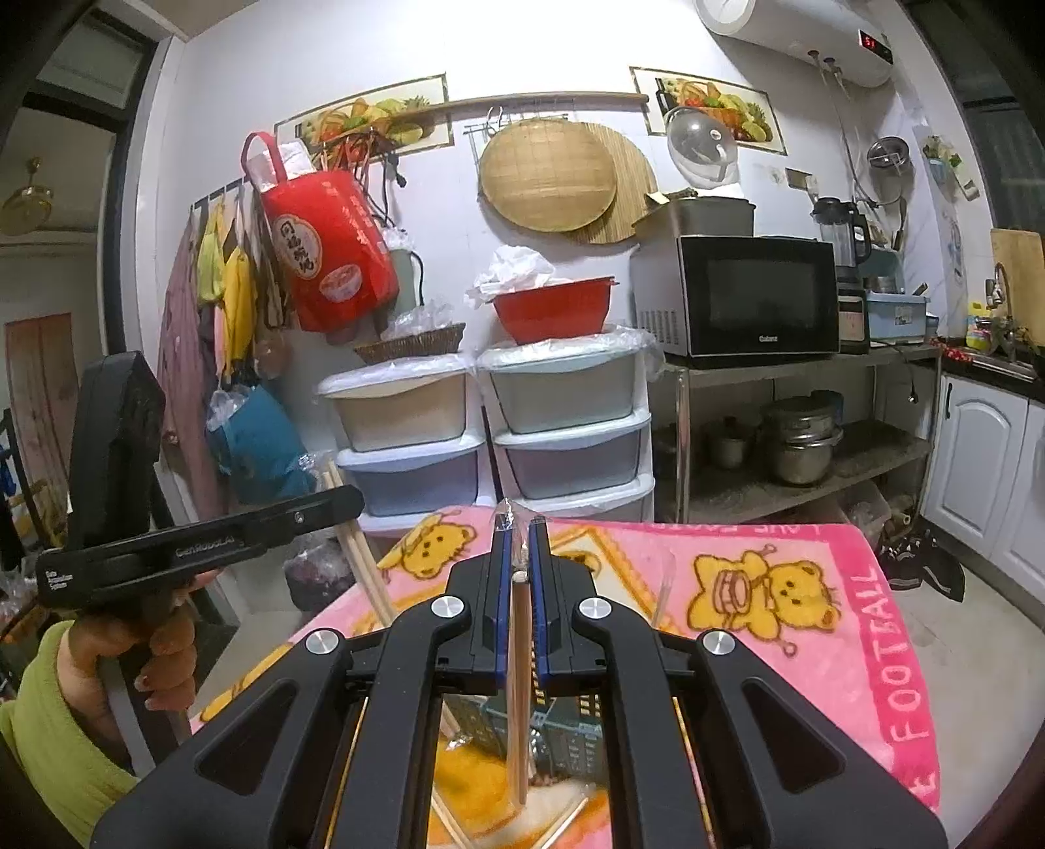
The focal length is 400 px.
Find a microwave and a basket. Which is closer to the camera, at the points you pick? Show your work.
Microwave: pixel (716, 299), depth ≈ 72.7 cm
Basket: pixel (444, 340), depth ≈ 83.2 cm
Comparison: 72.7 < 83.2
Closer: microwave
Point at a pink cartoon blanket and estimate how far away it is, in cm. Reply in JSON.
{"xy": [803, 593], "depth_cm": 39.2}
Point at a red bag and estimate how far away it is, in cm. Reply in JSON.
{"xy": [328, 240], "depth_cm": 76.2}
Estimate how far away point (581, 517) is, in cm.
87.6
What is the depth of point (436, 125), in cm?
91.2
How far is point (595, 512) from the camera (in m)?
0.85
